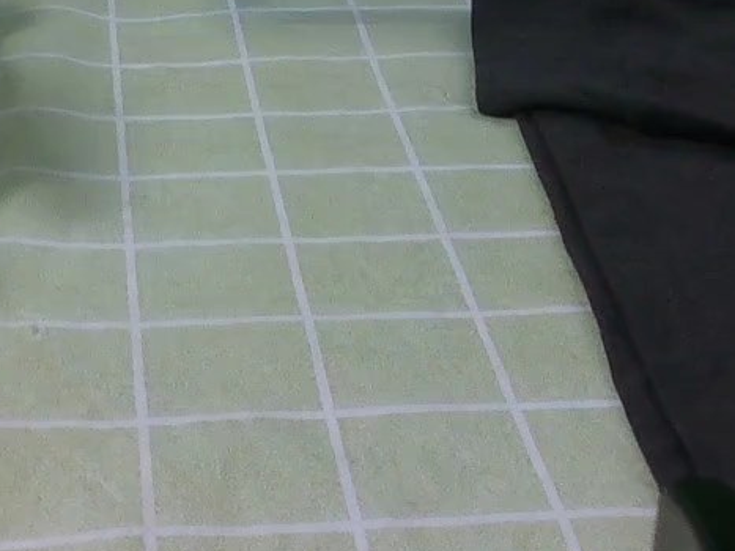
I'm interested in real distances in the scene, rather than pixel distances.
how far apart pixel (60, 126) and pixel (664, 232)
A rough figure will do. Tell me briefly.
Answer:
Best guess: 20 cm.
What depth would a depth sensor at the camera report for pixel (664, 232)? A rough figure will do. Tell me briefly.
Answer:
Depth: 44 cm.
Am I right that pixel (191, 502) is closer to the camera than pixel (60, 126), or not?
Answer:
Yep.
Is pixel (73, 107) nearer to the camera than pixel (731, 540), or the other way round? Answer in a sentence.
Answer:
It's pixel (731, 540).
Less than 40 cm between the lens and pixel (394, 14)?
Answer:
Nope.
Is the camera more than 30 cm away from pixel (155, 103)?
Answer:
Yep.
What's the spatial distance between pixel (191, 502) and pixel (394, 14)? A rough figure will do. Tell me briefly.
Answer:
Straight line: 28 cm.
